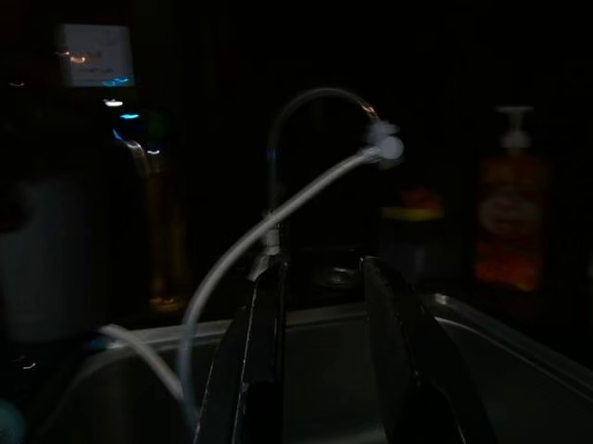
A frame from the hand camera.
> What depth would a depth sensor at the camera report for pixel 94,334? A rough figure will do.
Roughly 445 millimeters.
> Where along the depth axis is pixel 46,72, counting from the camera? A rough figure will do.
The depth is 503 millimeters.
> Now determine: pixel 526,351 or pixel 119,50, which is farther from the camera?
That's pixel 119,50.
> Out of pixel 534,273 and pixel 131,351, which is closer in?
That would be pixel 131,351.
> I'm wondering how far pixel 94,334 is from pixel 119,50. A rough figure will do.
My estimate is 378 millimeters.
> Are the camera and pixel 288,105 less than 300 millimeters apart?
no
